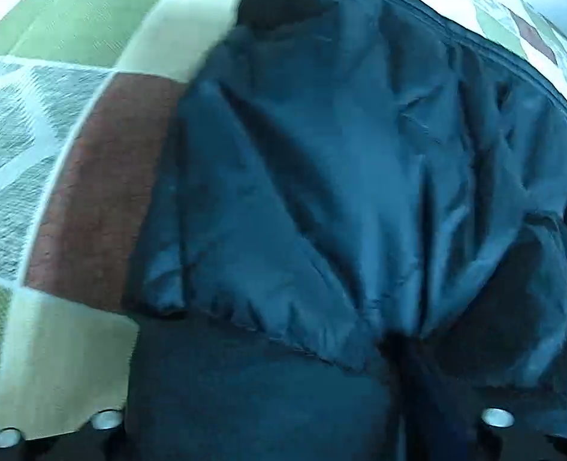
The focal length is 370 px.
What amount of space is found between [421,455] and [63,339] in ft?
0.361

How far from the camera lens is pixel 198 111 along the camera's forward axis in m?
0.109

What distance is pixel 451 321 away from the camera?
0.117 metres

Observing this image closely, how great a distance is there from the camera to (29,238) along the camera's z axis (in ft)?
0.342

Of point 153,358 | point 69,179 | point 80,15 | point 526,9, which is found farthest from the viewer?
point 526,9

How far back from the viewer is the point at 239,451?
0.072 metres

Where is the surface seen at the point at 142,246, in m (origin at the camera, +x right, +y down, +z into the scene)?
(-0.042, 0.004, 0.104)

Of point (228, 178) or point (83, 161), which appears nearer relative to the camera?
point (228, 178)

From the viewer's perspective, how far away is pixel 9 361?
0.086 metres

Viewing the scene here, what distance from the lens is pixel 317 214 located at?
0.330 ft

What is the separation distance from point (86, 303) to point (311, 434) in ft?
0.254

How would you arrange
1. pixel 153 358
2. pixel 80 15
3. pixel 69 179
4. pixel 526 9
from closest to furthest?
pixel 153 358 < pixel 69 179 < pixel 80 15 < pixel 526 9

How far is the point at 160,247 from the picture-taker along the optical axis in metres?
0.101

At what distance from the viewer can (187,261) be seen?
3.82 inches

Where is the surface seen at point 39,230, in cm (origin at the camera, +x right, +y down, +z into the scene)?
(-8.3, -0.1, 10.7)

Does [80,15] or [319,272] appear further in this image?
[80,15]

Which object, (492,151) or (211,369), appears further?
(492,151)

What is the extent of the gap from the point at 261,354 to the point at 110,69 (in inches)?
5.59

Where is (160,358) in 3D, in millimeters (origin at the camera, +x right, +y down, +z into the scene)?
(-32, 32, 87)

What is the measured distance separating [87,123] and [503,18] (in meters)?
0.523

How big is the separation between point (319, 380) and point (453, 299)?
5.8cm

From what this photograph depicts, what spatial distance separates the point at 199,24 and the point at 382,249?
158 mm

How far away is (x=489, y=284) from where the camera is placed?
11.9 cm
